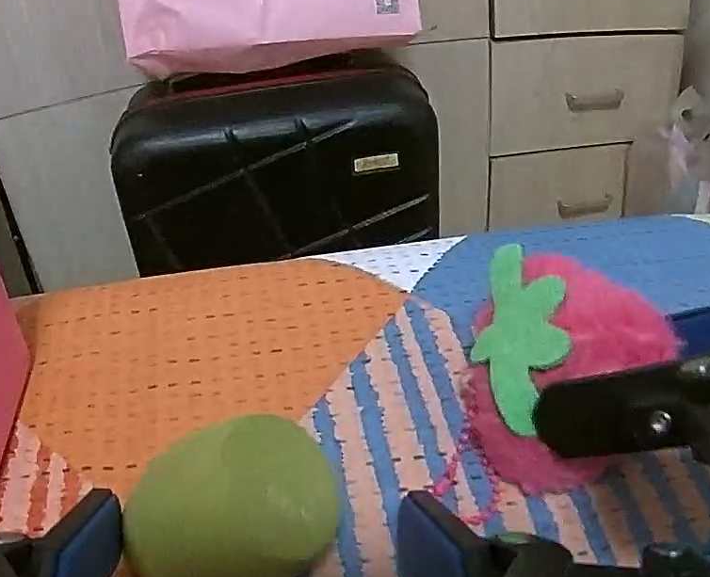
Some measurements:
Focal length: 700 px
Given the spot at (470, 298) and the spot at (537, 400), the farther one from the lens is the spot at (470, 298).
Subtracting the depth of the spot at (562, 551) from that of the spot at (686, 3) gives 85 cm.
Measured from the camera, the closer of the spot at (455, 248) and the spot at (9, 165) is the spot at (455, 248).
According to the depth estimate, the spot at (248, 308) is 24 cm from the camera.
